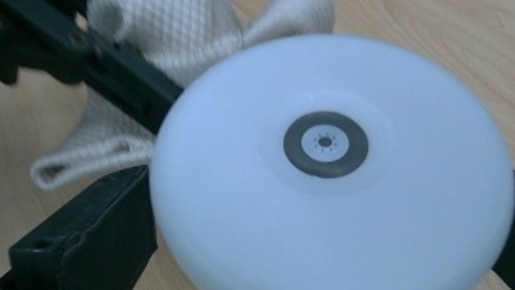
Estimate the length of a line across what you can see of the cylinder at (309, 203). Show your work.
Physical size ≈ 6.5 cm
Edge pixels: (198, 287), (465, 88)
Apparent size = √((465 - 198)² + (287 - 88)²) = 333 px
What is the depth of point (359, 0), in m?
0.328
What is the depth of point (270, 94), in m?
0.080
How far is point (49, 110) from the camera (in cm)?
26.6
